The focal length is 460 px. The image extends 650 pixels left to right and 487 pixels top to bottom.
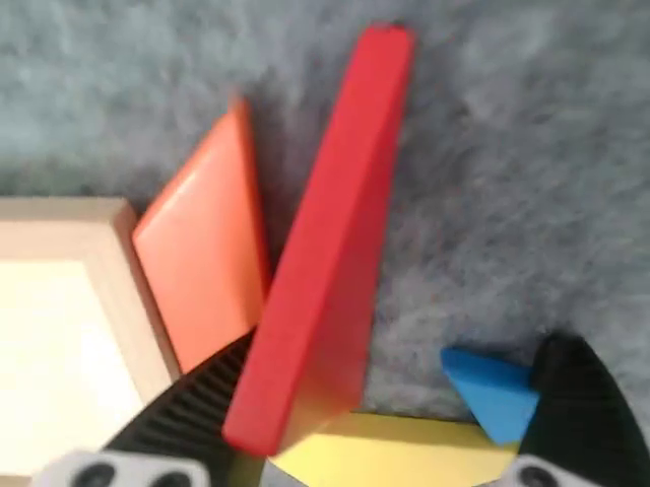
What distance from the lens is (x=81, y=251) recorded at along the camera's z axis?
0.092 m

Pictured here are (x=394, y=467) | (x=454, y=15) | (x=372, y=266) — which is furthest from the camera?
(x=394, y=467)

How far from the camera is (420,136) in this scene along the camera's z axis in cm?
8.5

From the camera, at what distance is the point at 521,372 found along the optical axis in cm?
11.4

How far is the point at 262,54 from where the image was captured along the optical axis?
0.078 meters

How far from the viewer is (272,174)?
3.56 inches

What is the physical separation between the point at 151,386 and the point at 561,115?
10.9 centimetres

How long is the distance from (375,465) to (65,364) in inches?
3.50

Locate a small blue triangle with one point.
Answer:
[493, 391]

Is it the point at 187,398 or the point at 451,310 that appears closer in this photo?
the point at 187,398

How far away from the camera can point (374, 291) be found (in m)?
0.102

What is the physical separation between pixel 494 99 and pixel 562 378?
0.058 meters

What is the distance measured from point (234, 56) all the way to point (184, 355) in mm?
71

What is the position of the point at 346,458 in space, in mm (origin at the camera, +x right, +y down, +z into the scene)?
(3, 62, 133)

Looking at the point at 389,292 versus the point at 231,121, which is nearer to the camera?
the point at 231,121

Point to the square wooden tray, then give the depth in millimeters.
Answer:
(112, 304), 100 millimeters

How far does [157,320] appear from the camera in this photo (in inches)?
4.15

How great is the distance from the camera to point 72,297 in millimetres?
100

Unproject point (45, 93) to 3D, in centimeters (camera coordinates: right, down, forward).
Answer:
(-5.3, -2.7, 8.3)
